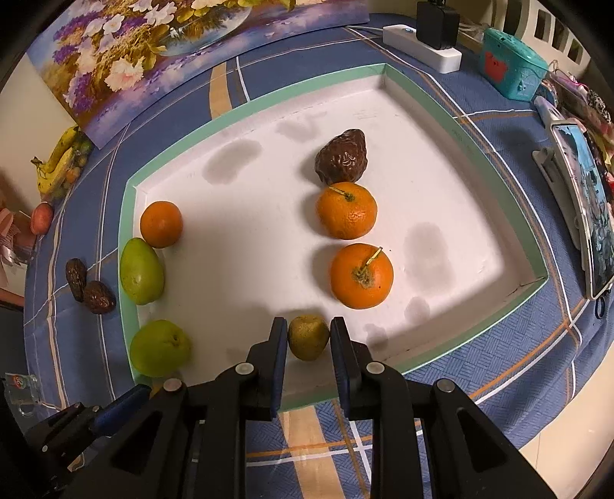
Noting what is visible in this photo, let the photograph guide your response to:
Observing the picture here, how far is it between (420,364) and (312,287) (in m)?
0.08

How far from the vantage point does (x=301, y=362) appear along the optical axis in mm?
137

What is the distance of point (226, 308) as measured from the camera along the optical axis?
155mm

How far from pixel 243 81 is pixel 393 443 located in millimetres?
345

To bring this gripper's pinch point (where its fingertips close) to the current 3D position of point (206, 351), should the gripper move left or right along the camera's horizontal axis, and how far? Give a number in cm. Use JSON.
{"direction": "left", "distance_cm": 7.2}

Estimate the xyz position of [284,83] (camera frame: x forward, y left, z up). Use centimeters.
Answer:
(20.7, 2.4, 20.2)

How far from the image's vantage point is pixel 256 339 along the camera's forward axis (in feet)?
0.48

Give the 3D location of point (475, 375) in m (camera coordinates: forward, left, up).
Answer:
(0.110, -0.109, -0.072)

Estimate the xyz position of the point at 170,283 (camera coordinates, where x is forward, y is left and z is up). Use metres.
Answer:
(0.171, 0.111, -0.016)

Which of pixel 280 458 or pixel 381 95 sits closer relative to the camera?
pixel 280 458

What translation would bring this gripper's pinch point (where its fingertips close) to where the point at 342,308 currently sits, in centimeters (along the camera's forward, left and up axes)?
(1.1, -2.1, 0.9)

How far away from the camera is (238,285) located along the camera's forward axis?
0.16 metres

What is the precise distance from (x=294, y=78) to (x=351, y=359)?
0.911ft

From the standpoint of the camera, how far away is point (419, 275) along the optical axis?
0.443 ft

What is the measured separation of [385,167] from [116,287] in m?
0.28

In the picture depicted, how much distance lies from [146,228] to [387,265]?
174 millimetres

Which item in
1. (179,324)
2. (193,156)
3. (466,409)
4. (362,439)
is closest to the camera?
(466,409)

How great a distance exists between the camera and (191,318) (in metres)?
0.16

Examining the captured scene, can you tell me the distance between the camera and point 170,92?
28.3 centimetres

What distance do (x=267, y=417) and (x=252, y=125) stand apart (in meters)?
0.23

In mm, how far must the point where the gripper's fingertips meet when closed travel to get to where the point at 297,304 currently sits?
21

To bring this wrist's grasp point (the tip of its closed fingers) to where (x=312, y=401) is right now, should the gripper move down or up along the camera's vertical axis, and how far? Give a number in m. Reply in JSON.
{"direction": "down", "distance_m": 0.034}

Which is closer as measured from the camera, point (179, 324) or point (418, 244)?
point (418, 244)

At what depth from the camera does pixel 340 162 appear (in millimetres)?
135

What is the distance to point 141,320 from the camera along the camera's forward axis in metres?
0.16

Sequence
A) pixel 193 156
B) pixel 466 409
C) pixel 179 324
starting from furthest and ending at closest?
pixel 193 156 → pixel 179 324 → pixel 466 409

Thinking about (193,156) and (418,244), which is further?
(193,156)
